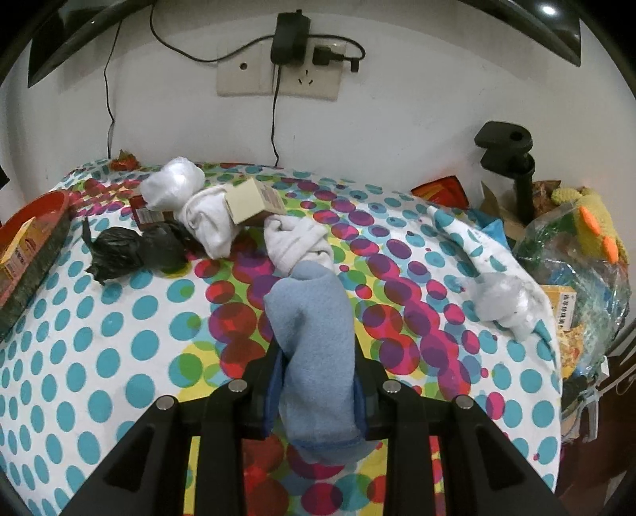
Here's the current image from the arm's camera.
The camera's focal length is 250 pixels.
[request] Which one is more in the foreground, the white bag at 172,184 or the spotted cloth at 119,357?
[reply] The spotted cloth.
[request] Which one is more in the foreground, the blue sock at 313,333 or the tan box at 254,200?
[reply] The blue sock.
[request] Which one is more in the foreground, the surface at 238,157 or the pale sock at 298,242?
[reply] The pale sock at 298,242.
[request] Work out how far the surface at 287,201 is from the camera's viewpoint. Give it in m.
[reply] 0.276m.
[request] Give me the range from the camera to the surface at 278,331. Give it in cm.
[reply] 10.1cm.
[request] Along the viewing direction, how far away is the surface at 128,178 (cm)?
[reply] 30.5cm.
